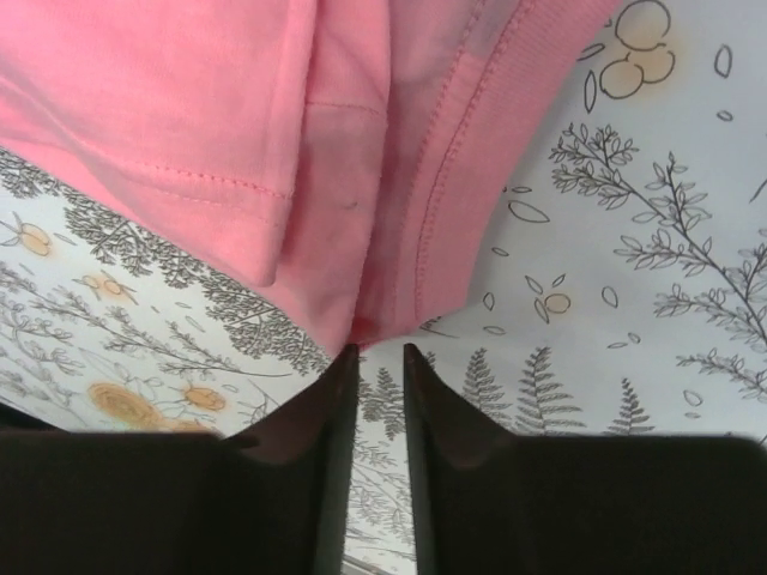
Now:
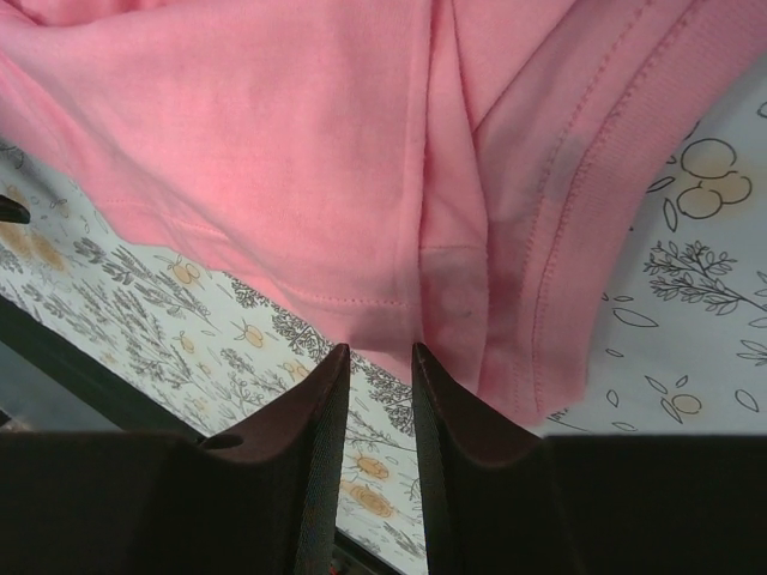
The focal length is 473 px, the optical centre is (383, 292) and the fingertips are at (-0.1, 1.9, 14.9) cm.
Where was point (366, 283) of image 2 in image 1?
[222, 147]
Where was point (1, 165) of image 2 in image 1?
out of view
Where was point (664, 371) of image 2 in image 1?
[544, 271]
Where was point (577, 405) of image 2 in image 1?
[453, 312]
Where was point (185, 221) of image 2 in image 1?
out of view
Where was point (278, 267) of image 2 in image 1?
[84, 115]
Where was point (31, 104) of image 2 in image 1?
out of view
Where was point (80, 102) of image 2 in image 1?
out of view
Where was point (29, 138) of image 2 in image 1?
out of view
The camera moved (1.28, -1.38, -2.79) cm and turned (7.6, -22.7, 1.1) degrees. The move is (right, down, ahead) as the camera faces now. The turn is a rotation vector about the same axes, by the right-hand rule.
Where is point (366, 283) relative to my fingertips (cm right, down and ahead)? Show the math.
In image 1: (222, 147)
Lens distortion: small
With the camera's turn undone = (222, 147) rotated by (-7.6, 22.7, -1.1) degrees = (415, 221)
Parallax in y = 221 - 283 = -62 px
Pixels from centre = 221 - 292 = -71 px
Depth = (focal length × move down - pixels from centre × move ahead) / parallax = (473 × (-1.38) - (-71) × (-2.79)) / (-62) = (-652.74 - 198.09) / (-62) = -850.83 / (-62) = 13.7 cm
Right of the camera = (x - centre x) × depth / focal length = (366 - 383) × 13.7 / 473 = -0.5 cm
Down from the camera = (y - centre y) × depth / focal length = (283 - 292) × 13.7 / 473 = -0.3 cm
From the fingertips = (right, down, depth) - fingertips = (-0.5, -0.3, 13.7) - (-0.1, 1.9, 14.9) = (-0.4, -2.2, -1.2) cm
If I closed now, would that point be between the fingertips? no
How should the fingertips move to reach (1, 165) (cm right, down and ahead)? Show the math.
In image 1: out of view, so can't triangulate
Depth ≈ 26.2 cm
Right of the camera ≈ -21.5 cm
Down from the camera ≈ -7.1 cm
From the fingertips = (right, down, depth) - fingertips = (-21.5, -7.1, 26.2) - (-0.1, 1.9, 14.9) = (-21.4, -9.0, 11.3) cm
If I closed now, would that point be between the fingertips? no
